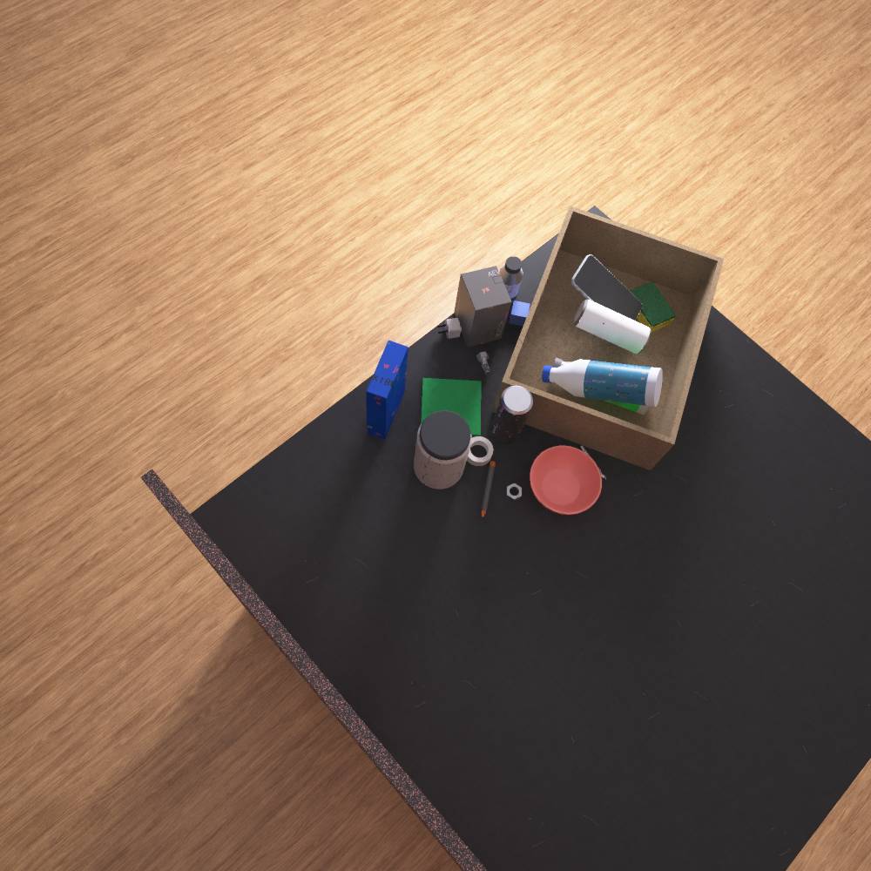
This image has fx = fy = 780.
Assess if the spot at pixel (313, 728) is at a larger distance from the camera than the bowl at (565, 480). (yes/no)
yes
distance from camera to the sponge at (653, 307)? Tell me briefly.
About 1.48 metres.
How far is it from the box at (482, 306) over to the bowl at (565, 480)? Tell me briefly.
Straight line: 0.34 metres.
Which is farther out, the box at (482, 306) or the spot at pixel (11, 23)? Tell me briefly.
The spot at pixel (11, 23) is the farther one.
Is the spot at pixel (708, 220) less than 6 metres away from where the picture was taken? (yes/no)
yes
